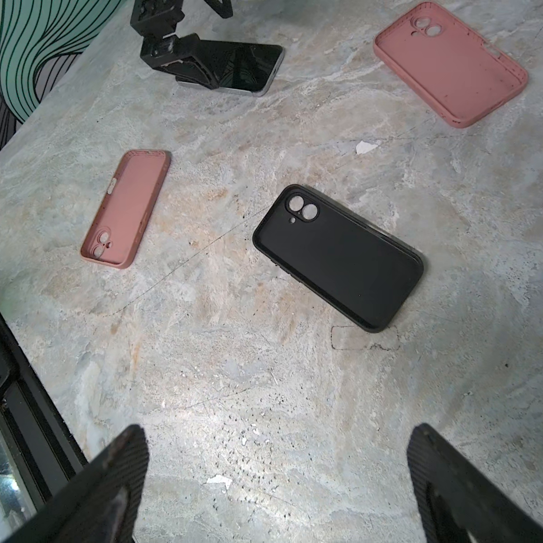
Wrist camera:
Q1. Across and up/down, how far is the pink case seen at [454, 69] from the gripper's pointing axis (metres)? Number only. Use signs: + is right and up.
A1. (0.184, 0.116)

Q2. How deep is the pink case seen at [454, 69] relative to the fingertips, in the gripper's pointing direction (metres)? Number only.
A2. 0.295

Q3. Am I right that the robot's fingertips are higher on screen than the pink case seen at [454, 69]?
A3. no

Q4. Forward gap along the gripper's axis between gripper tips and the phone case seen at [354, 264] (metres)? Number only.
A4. 0.184

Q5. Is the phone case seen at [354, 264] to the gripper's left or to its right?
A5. right

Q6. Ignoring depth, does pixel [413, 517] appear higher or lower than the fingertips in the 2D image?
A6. lower

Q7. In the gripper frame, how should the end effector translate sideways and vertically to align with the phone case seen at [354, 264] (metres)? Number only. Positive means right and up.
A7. (0.075, -0.035)

